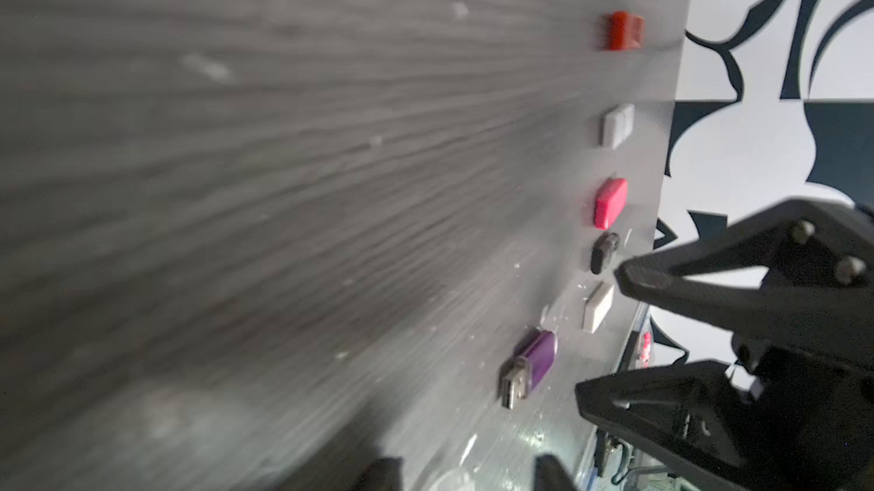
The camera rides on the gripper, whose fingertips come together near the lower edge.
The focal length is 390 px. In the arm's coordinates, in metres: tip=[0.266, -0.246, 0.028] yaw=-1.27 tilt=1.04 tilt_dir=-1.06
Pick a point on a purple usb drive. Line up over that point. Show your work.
Purple usb drive: pixel (532, 364)
Spot straight below the gripper: (409, 456)
Error right in the image ≈ 0.074 m
Error up in the image ≈ -0.009 m, ignoring height (the point only appears above the landing spot because of the viewpoint)
Image right, in the arm's axes = (cos(yaw), sin(yaw)) = (cos(-1.27), sin(-1.27)) = (0.296, -0.955)
Image up, in the arm's axes = (-sin(yaw), cos(yaw)) = (0.955, 0.296)
Move = error right × image right + error up × image up = 0.074 × (0.296, -0.955) + (-0.009) × (0.955, 0.296) = (0.013, -0.073) m
Target = tip + move = (0.266, -0.246) + (0.013, -0.073) = (0.279, -0.319) m
Length of the move = √(0.013² + (-0.073)²) = 0.074 m
Lined up already (within 0.02 m)? 0.074 ≥ 0.02, so no
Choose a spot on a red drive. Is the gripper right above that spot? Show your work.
Red drive: pixel (614, 191)
Spot straight below the gripper: (409, 456)
Error right in the image ≈ 0.204 m
Error up in the image ≈ 0.043 m
Image right, in the arm's axes = (cos(yaw), sin(yaw)) = (cos(-1.27), sin(-1.27)) = (0.296, -0.955)
Image up, in the arm's axes = (-sin(yaw), cos(yaw)) = (0.955, 0.296)
Move = error right × image right + error up × image up = 0.204 × (0.296, -0.955) + 0.043 × (0.955, 0.296) = (0.101, -0.182) m
Target = tip + move = (0.266, -0.246) + (0.101, -0.182) = (0.367, -0.428) m
Length of the move = √(0.101² + (-0.182)²) = 0.208 m
Lined up (within 0.02 m)? 0.208 ≥ 0.02, so no
